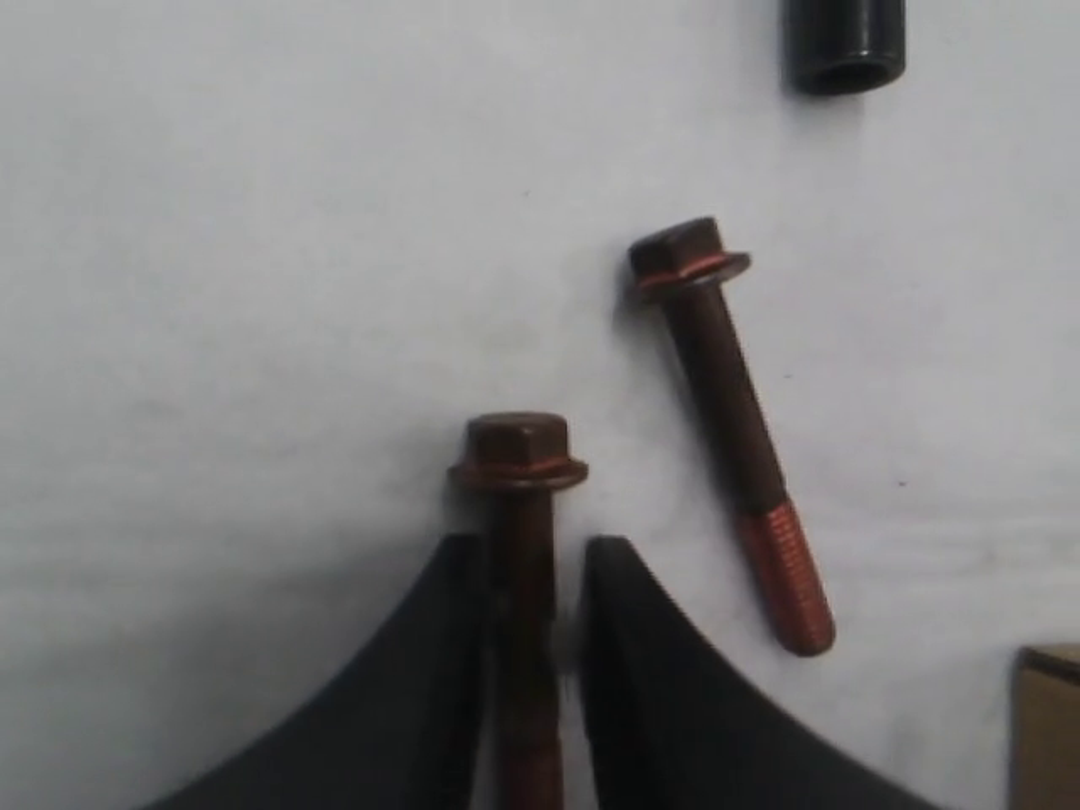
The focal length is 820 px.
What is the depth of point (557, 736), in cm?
11.8
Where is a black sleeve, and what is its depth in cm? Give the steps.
Location: (842, 43)
Edge pixels: (782, 48), (905, 48)
Apparent size = 905 − 782 = 123 px
True size ≈ 2.0 cm
Distance from the camera = focal length × true size ÷ apparent size = 820 × 2.0 ÷ 123 = 13.3 cm
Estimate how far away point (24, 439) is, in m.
0.107
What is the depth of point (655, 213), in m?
0.137
